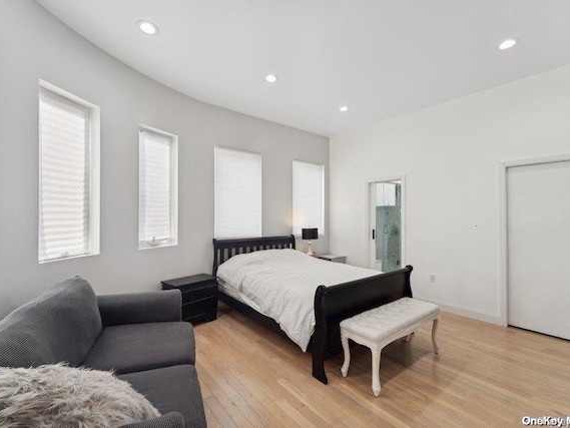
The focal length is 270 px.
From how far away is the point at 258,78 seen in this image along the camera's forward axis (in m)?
3.11

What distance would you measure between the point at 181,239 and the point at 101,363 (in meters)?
2.05

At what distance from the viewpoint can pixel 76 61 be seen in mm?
2360

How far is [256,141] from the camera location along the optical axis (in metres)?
4.38

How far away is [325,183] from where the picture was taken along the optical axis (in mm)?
5433

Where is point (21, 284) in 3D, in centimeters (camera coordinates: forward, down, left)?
(189, 51, 193)

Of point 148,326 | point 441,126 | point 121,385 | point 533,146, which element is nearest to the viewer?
point 121,385

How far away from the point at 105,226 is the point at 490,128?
183 inches

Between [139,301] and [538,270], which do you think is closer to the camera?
[139,301]

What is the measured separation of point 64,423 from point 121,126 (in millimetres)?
2803

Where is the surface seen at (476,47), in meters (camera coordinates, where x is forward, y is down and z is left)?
(2.60, -1.58, -1.81)

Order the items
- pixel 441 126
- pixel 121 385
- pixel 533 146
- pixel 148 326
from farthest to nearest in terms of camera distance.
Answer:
pixel 441 126 > pixel 533 146 > pixel 148 326 > pixel 121 385

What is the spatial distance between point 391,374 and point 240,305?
69.7 inches

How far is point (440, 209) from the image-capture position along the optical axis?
3.90 m

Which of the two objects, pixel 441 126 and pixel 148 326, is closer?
pixel 148 326

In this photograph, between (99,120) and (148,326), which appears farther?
(99,120)

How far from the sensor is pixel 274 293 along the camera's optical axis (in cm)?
275

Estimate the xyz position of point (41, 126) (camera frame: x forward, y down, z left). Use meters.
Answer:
(2.18, -0.73, 2.05)

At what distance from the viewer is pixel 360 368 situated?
7.94ft

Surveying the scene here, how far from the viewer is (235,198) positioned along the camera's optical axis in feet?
13.5

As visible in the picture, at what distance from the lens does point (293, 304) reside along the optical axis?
98.7 inches

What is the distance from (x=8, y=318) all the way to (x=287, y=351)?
7.15 ft

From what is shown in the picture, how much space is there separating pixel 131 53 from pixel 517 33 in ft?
11.7
